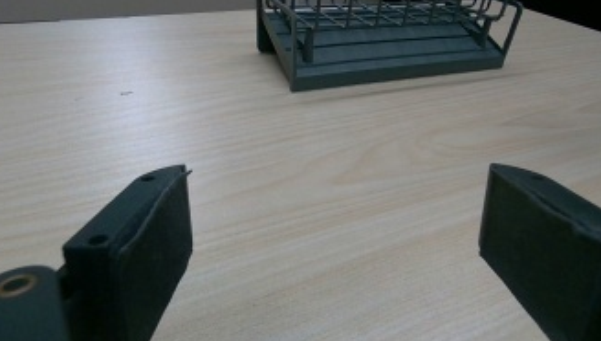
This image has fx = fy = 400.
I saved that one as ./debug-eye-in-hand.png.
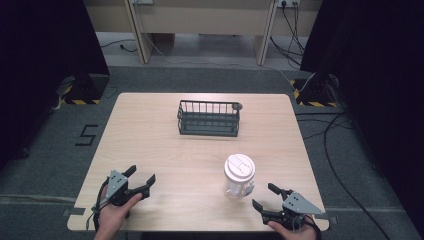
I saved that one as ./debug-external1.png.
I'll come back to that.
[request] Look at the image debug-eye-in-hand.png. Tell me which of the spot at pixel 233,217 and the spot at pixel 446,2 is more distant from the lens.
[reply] The spot at pixel 446,2
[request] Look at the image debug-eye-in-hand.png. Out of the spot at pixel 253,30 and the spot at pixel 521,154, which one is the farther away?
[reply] The spot at pixel 253,30
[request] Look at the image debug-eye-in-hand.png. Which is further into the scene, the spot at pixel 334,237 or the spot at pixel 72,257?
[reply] The spot at pixel 334,237
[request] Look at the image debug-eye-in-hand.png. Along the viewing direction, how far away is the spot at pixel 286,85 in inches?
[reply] 13.1in
